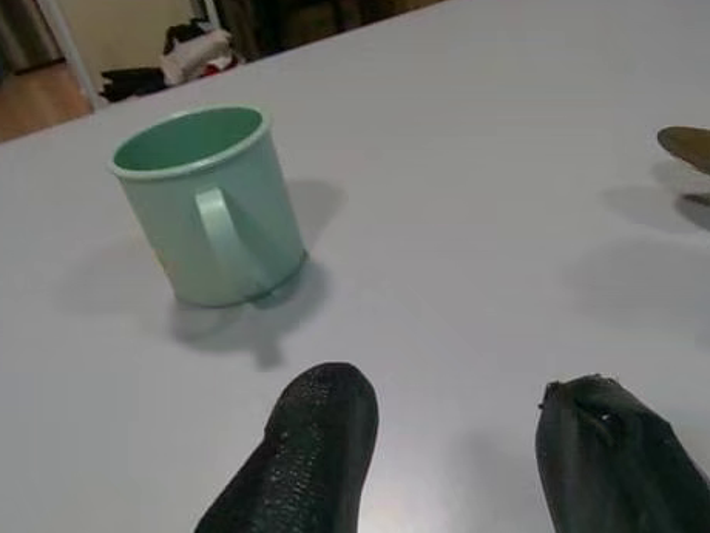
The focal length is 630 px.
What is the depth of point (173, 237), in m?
0.300
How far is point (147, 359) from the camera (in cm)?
31.5
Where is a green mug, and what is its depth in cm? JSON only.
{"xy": [201, 178], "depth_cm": 28.1}
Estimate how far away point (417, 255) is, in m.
0.345
